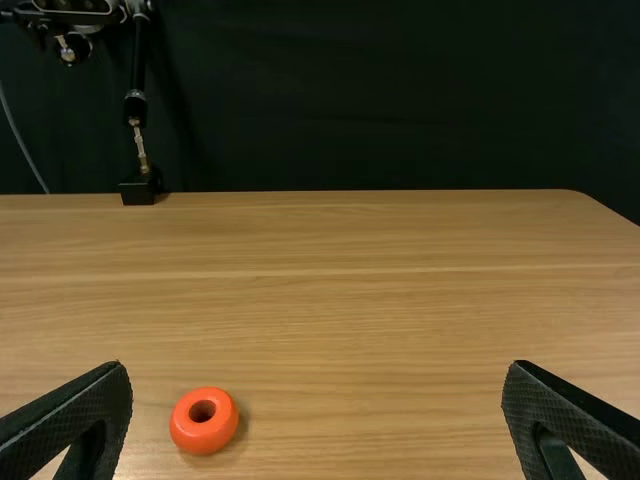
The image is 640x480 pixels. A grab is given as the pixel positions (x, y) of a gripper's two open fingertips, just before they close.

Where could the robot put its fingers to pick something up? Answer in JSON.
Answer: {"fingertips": [[155, 445], [254, 410]]}

